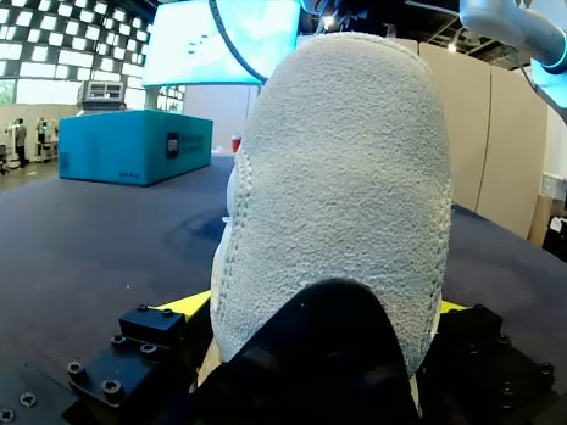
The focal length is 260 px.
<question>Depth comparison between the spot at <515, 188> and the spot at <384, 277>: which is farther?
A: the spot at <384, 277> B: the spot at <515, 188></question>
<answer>B</answer>
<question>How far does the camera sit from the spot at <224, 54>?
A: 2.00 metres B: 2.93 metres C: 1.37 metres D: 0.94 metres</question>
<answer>C</answer>
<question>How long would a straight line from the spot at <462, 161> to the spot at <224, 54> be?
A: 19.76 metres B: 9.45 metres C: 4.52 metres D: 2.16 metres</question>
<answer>D</answer>
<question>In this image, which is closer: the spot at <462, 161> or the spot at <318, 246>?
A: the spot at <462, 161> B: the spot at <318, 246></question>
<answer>B</answer>
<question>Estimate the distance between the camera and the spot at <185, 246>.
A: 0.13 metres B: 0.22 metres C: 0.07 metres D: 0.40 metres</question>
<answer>B</answer>
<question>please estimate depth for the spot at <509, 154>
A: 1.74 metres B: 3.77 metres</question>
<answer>A</answer>
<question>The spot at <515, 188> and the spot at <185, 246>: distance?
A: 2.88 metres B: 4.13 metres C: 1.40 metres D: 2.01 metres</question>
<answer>A</answer>
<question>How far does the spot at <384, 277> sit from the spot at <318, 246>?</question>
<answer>0.02 metres.</answer>
